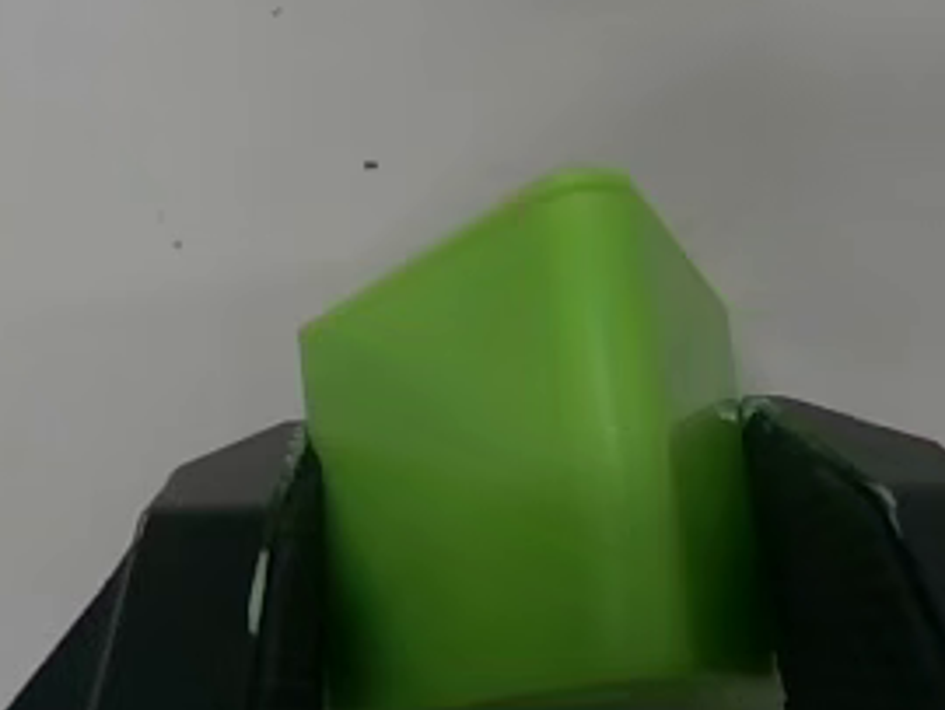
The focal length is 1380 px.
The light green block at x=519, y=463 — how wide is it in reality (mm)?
28 mm
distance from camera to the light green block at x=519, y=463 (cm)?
8.1 cm
